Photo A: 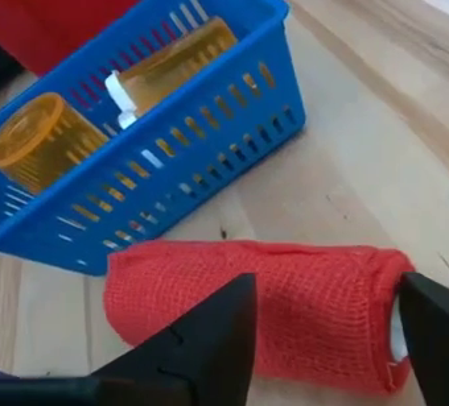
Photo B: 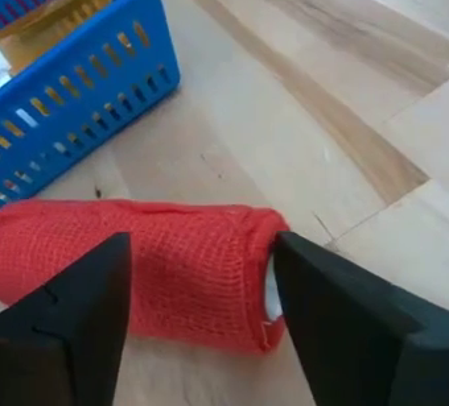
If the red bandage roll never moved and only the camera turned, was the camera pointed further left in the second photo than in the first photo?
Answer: No.
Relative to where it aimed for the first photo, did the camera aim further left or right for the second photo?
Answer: Right.
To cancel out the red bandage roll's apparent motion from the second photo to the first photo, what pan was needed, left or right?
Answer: Right.
